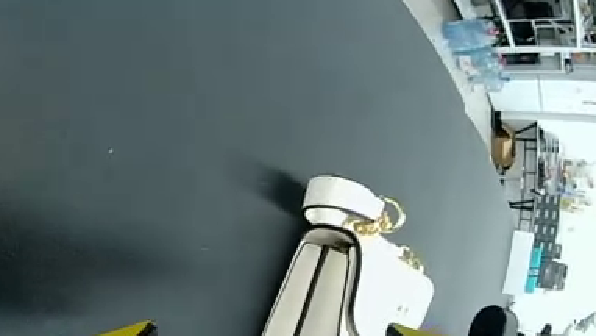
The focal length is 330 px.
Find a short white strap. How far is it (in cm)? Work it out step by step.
Pixel: (334, 199)
Edge pixels: (342, 226), (345, 179)
Span in pixels = sqrt((345 - 342)^2 + (226 - 179)^2) = 47 px
Actual span ≈ 3.0 cm
Depth = focal length * actual span / span in pixels = 330 * 3.0 / 47 = 21.1 cm
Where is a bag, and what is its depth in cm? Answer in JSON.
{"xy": [351, 282], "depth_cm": 20.1}
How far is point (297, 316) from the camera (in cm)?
21.2
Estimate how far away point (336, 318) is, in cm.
20.2
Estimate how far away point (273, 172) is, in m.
0.22
